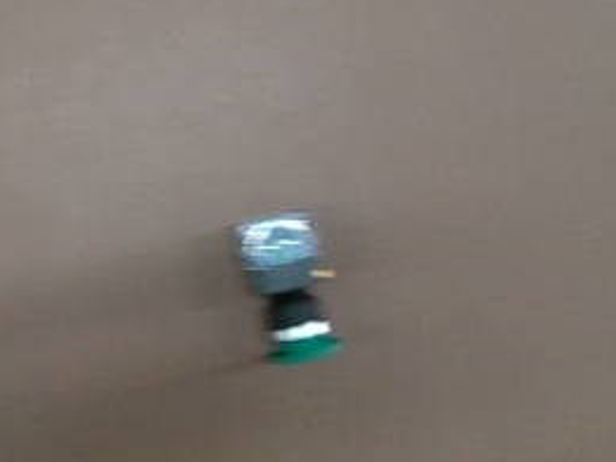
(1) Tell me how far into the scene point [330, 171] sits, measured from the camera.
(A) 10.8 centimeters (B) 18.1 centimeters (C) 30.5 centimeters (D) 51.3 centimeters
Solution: D
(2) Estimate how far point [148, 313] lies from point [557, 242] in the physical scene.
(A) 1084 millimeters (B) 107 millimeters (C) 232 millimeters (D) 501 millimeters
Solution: C
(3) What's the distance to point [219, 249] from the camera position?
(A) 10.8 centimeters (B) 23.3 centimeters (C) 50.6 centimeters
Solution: C
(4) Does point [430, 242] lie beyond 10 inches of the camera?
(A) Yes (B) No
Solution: A
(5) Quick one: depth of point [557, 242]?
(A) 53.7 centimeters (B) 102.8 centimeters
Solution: A
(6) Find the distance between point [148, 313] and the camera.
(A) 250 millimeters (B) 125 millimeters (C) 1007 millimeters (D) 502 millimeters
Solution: D
